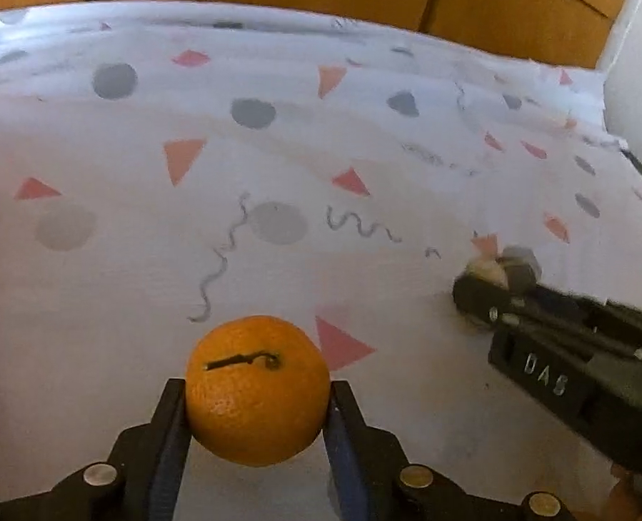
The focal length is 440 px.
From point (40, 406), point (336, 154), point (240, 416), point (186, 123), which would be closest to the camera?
point (240, 416)

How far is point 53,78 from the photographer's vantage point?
24.7 centimetres

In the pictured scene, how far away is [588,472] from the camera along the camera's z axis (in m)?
0.164

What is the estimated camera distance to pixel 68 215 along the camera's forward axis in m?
0.185

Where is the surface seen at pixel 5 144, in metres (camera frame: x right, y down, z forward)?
(-0.184, -0.072, 0.204)

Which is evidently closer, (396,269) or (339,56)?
(396,269)

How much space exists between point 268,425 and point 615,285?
30.2 cm

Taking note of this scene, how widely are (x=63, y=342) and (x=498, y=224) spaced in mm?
264

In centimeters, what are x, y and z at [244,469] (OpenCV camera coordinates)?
(-2.4, 7.0, 13.2)

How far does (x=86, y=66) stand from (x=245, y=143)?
0.441 feet

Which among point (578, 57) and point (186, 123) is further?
point (578, 57)

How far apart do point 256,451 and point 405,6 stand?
0.516 m

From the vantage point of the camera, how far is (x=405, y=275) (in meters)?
0.222

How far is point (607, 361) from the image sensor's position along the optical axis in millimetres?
114

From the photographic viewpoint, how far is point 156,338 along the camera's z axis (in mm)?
157

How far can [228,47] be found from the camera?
0.352 m

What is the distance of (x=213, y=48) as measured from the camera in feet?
1.135

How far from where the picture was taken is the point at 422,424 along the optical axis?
16.4cm

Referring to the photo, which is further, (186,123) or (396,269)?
(186,123)

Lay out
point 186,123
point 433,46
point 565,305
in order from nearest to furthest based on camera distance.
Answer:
point 565,305
point 186,123
point 433,46

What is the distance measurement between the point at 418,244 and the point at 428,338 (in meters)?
0.064

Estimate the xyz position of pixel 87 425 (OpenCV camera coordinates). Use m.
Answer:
(-0.077, 0.056, 0.125)

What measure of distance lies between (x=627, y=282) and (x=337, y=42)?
35.5 centimetres
